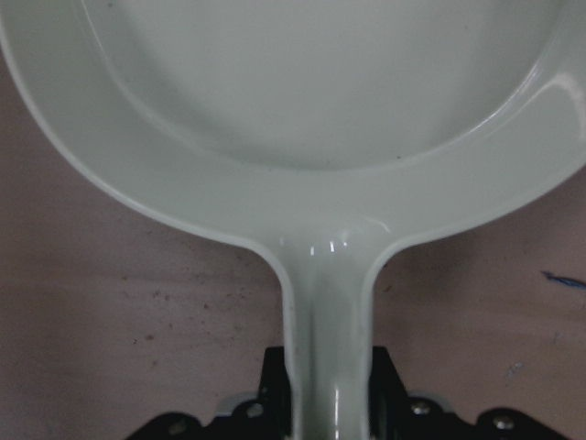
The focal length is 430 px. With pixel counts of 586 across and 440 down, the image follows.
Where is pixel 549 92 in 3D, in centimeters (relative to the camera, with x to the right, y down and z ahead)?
(9.7, -4.9, 16.2)

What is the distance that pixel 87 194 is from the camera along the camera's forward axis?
0.731ft

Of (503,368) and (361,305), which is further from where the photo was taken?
(503,368)

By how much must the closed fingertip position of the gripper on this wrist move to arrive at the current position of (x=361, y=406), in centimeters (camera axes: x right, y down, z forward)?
(1.1, 0.7, -1.3)

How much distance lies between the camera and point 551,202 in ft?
0.677

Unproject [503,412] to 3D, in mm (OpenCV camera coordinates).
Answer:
(52, 48, 106)

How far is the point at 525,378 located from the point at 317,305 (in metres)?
0.162

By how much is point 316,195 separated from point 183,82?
78mm

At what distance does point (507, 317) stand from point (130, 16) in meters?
0.238

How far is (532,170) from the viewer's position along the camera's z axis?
14.8 cm

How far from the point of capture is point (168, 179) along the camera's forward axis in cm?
17.5

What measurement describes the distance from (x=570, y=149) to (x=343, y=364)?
10.7 cm

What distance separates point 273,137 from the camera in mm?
197

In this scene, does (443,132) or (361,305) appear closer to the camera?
(361,305)

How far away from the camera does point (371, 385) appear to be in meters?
0.145

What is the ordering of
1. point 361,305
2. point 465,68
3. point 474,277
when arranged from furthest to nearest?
point 474,277 → point 465,68 → point 361,305

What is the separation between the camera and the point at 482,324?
0.764 ft

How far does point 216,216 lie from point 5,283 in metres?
0.165

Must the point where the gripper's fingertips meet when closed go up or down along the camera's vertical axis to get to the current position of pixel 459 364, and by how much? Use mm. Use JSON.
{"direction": "down", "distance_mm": 25}

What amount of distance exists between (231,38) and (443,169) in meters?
0.107

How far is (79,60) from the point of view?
17.8 cm

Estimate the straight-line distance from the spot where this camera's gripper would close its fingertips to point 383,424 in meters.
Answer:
0.036

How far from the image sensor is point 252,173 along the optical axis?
7.77 inches

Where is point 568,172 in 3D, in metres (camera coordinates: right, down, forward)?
(0.092, -0.016, 0.143)

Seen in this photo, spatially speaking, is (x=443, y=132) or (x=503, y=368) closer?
(x=443, y=132)

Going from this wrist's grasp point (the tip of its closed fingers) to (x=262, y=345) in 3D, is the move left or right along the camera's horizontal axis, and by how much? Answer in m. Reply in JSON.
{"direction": "left", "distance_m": 0.031}

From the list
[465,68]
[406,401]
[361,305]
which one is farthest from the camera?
[465,68]
